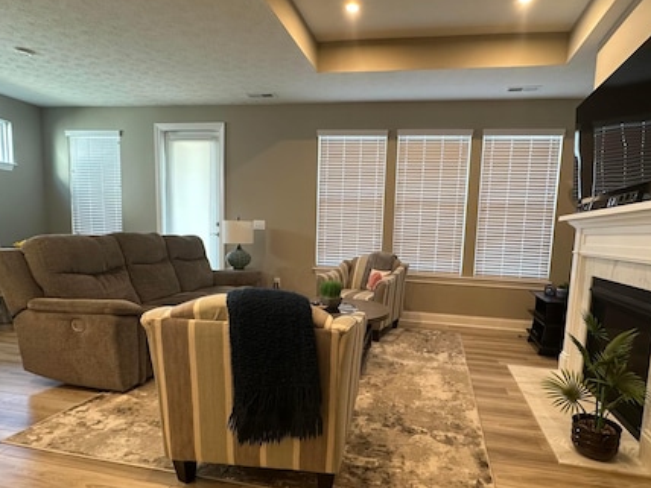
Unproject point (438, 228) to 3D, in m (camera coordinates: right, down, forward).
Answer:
(1.43, -0.17, 4.93)

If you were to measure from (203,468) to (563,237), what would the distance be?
4.40m

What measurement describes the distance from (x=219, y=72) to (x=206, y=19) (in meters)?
1.07

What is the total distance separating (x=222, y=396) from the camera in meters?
1.73

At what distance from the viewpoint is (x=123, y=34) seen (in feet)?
12.2

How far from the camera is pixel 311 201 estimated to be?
211 inches

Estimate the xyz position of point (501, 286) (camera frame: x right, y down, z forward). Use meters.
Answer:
(2.15, 0.53, 4.65)

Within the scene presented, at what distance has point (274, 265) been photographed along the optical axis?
5549 millimetres

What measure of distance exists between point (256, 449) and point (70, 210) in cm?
591

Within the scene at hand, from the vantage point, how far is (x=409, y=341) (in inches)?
160

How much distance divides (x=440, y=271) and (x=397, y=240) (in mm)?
662

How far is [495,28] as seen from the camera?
364 centimetres

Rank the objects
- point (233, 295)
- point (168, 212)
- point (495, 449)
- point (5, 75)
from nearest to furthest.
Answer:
point (233, 295) → point (495, 449) → point (5, 75) → point (168, 212)

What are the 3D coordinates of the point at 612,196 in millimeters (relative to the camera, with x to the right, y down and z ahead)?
(1918, -309, 2531)

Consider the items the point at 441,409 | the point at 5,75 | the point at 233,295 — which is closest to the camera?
the point at 233,295

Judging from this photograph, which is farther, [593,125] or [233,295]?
[593,125]

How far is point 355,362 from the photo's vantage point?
5.90ft

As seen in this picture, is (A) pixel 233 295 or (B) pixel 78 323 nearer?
(A) pixel 233 295

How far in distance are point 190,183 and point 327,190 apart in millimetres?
2020

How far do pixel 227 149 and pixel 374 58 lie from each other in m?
2.45

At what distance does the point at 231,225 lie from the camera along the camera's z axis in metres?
5.16

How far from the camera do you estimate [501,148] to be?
467 centimetres

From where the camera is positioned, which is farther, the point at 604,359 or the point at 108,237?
the point at 108,237
